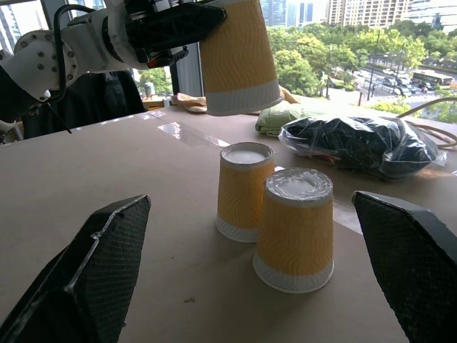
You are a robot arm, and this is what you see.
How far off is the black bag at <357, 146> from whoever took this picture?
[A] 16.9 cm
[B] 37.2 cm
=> B
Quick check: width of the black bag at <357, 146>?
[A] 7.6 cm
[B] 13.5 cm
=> A
